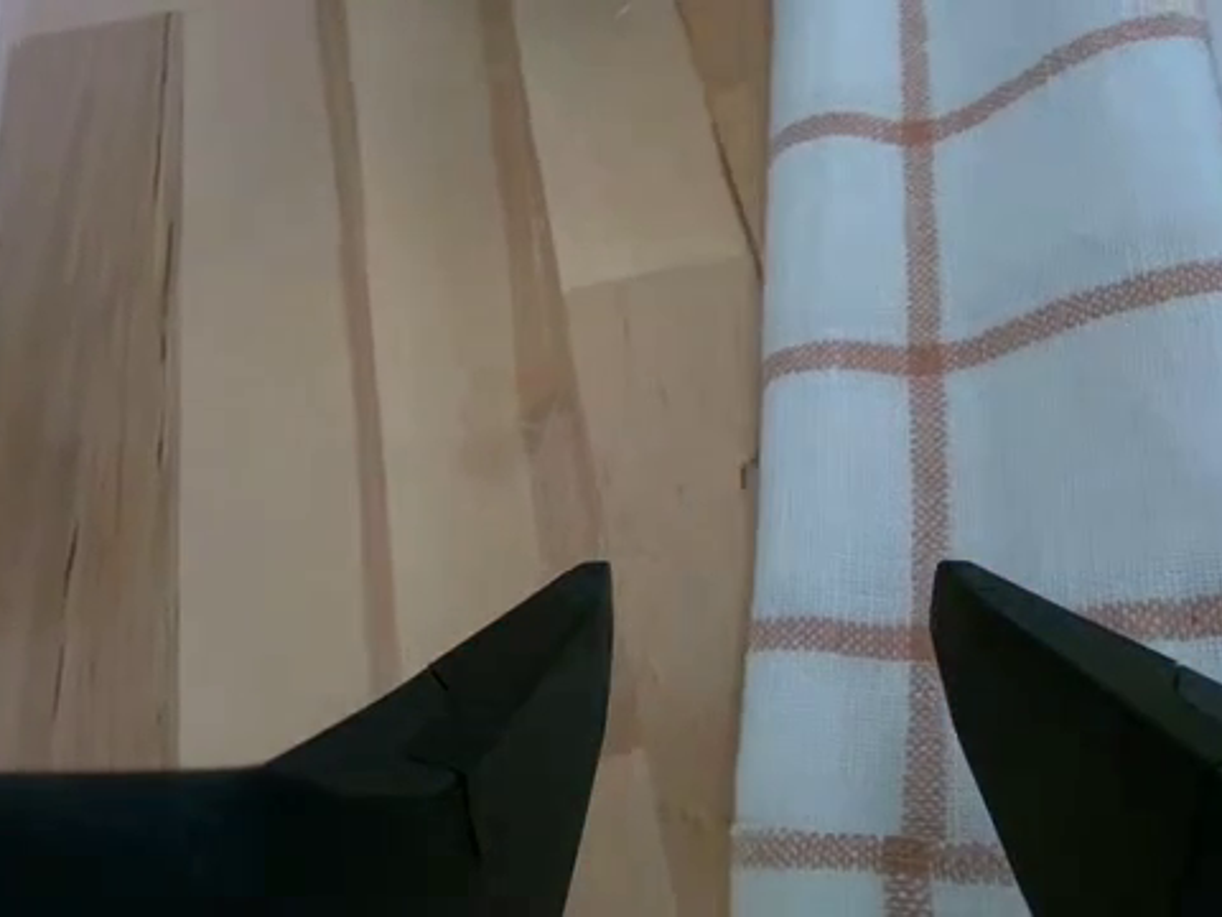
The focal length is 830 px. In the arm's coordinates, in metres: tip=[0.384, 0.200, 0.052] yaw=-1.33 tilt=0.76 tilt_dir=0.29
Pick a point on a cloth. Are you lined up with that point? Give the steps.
Cloth: pixel (1078, 393)
Where the gripper would land if lowered vertically: (780, 663)
Error right in the image: about 0.060 m
Error up in the image: about 0.051 m
Image right, in the arm's axes = (cos(yaw), sin(yaw)) = (cos(-1.33), sin(-1.33)) = (0.238, -0.971)
Image up, in the arm's axes = (-sin(yaw), cos(yaw)) = (0.971, 0.238)
Move = error right * image right + error up * image up = 0.060 * (0.238, -0.971) + 0.051 * (0.971, 0.238) = (0.064, -0.046) m
Goal = tip + move = (0.384, 0.200) + (0.064, -0.046) = (0.448, 0.154) m
Distance to move = sqrt(0.064^2 + (-0.046)^2) = 0.079 m
Lined up (within 0.02 m)? 0.079 >= 0.02, so no
